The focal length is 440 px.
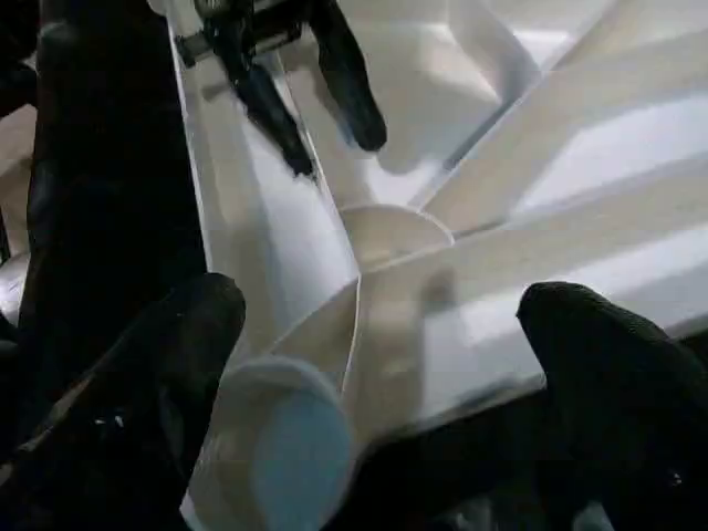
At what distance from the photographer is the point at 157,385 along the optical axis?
0.066m

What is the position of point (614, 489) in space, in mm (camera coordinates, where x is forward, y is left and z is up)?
(72, -43, -37)

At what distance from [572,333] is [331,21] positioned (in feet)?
0.584

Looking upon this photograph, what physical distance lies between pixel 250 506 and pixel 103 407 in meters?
0.106

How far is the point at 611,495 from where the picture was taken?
7.3cm

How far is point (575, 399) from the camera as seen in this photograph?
0.082 metres

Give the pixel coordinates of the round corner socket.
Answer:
[290, 444]

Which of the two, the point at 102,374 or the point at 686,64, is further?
the point at 686,64

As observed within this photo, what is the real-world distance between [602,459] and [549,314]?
28 millimetres

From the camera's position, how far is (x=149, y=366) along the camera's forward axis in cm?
6.7

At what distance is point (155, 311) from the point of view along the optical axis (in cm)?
7.7

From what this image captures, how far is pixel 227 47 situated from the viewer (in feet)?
0.589

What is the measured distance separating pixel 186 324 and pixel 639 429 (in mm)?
76

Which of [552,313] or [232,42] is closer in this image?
[552,313]

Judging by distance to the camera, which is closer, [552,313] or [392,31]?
[552,313]

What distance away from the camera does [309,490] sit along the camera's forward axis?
0.481 feet

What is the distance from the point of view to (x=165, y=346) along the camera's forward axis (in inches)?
2.75

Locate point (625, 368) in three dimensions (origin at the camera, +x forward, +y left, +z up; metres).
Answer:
(0.071, -0.044, -0.016)
